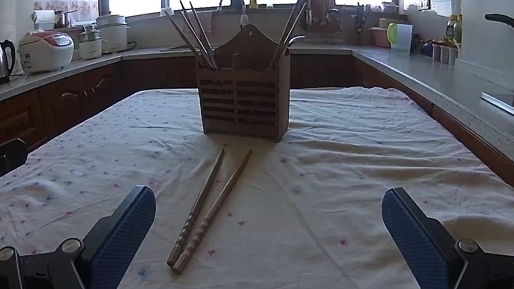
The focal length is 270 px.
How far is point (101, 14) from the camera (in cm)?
217.2
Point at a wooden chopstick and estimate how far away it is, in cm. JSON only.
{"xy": [213, 211], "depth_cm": 26.2}
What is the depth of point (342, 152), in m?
0.391
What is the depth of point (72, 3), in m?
1.749
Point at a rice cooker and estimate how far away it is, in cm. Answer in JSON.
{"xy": [40, 49], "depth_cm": 101.1}
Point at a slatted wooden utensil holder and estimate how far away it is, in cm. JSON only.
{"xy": [242, 95], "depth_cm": 43.7}
